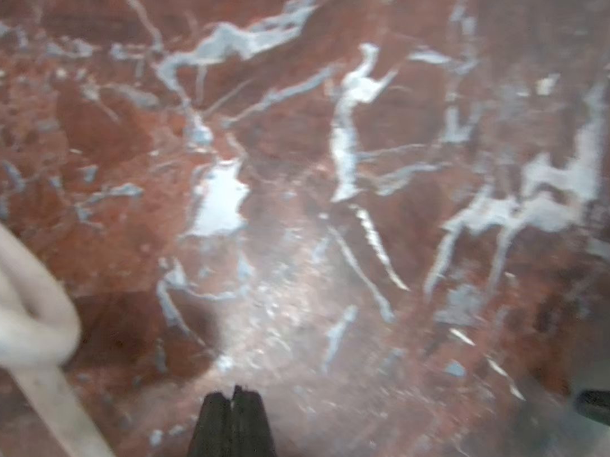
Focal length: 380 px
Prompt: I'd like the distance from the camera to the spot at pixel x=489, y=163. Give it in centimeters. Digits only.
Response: 14.0

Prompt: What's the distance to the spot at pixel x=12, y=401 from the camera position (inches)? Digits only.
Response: 3.4

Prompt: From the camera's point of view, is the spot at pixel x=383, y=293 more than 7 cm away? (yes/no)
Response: Yes

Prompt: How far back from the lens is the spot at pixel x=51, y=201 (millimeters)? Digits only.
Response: 81

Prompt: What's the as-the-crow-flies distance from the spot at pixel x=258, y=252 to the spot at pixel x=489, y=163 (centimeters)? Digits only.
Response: 8.5

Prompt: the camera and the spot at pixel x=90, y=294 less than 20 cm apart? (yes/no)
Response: Yes

